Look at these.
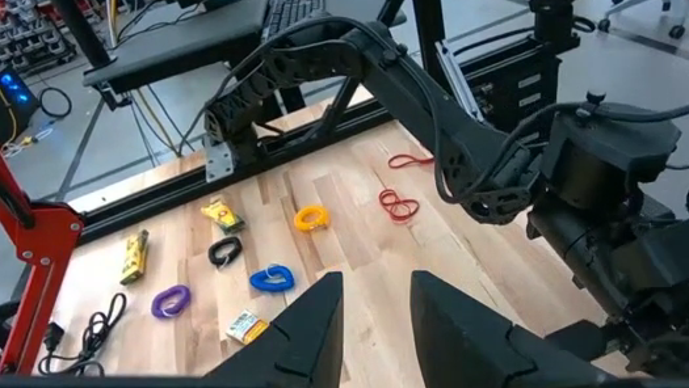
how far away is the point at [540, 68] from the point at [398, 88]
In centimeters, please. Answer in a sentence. It's about 52.7 centimeters.
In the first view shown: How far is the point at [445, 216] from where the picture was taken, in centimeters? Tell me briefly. Around 55.3 centimeters.
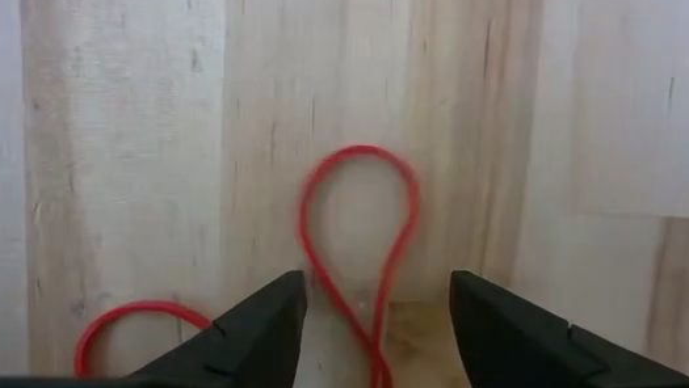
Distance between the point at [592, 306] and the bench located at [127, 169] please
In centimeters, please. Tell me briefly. approx 12.1 centimeters
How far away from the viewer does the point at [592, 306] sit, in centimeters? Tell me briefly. 11.1 centimeters.
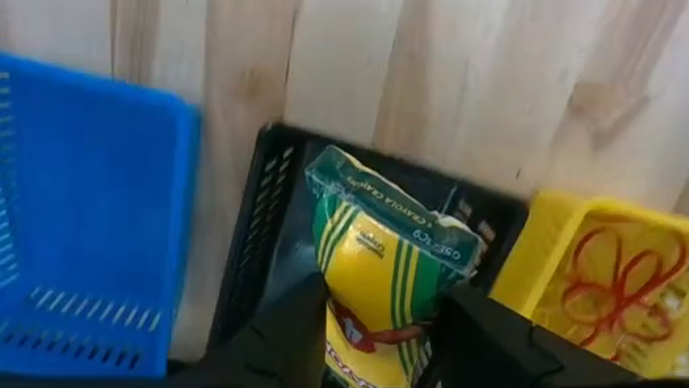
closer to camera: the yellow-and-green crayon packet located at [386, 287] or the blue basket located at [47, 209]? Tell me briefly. Should be the yellow-and-green crayon packet.
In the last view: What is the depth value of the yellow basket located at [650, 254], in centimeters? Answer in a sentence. That's 22.2 centimeters.
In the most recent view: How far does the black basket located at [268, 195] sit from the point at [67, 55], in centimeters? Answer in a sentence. They're about 11.5 centimeters apart.
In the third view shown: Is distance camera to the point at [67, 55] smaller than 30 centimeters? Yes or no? Yes.
